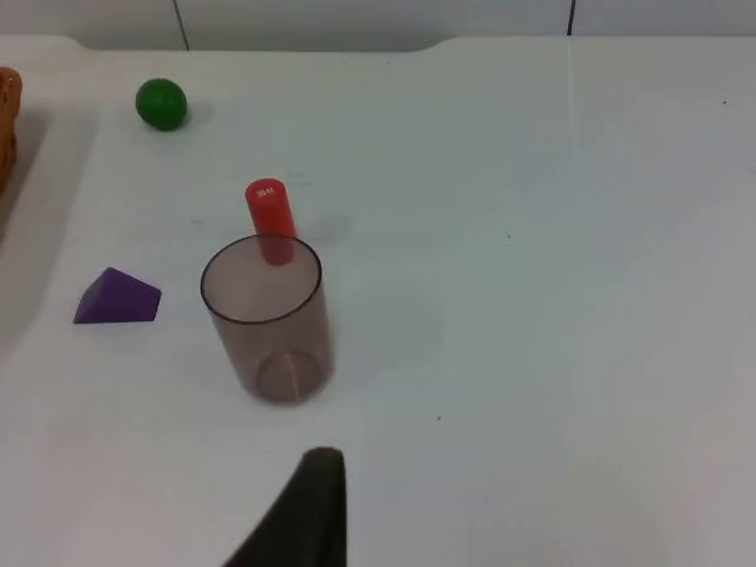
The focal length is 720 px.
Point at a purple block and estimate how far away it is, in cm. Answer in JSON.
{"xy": [116, 299], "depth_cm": 50.3}
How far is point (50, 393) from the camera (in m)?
0.483
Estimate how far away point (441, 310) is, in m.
0.505
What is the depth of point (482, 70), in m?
0.704
